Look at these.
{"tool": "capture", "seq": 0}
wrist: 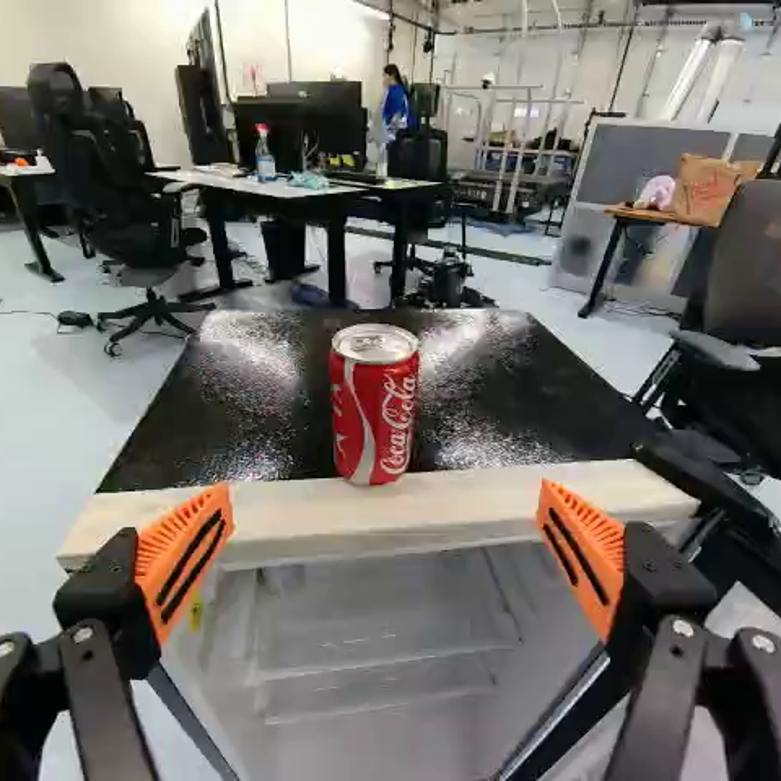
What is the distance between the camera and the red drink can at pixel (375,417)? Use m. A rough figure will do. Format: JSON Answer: {"estimate_m": 0.25}
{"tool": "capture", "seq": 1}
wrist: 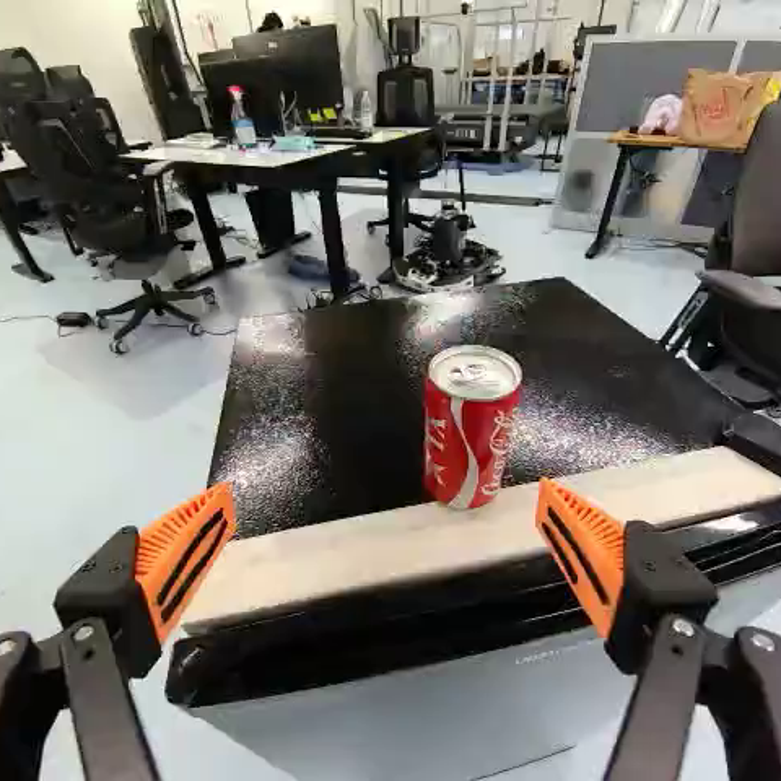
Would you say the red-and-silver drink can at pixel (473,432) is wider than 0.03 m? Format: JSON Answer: {"estimate": true}
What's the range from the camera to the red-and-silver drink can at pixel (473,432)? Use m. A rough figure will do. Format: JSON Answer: {"estimate_m": 0.23}
